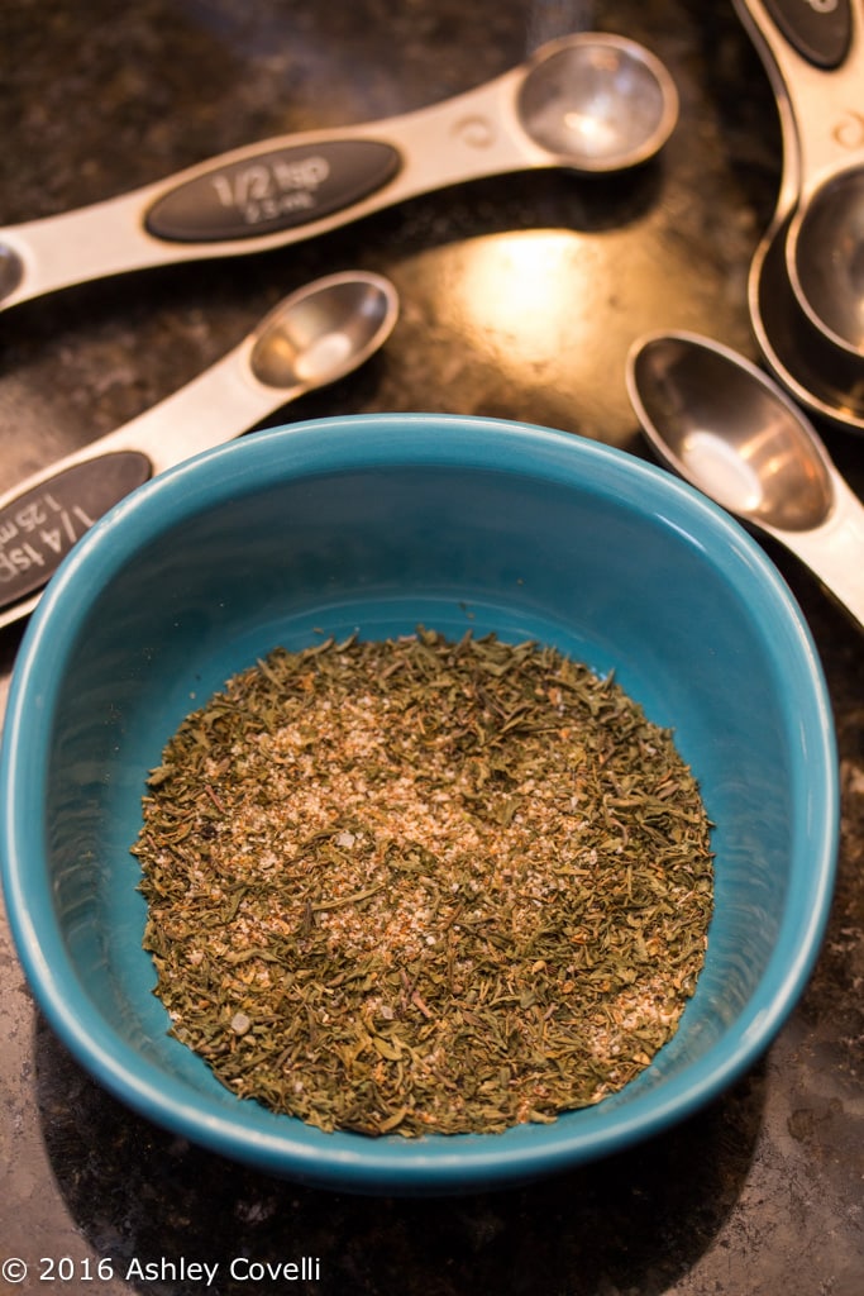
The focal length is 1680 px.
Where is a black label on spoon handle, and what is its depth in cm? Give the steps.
Position in the image: (272, 190)
Endpoints: (146, 223), (399, 156)
Size in pixels = sqrt((399 - 146)^2 + (223 - 156)^2) = 262 px
True size ≈ 3.6 cm
Depth = focal length * true size / size in pixels = 1680 * 3.6 / 262 = 23.1 cm
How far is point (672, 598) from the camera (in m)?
0.196
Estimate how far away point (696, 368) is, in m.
0.224
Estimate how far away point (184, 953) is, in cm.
18.8
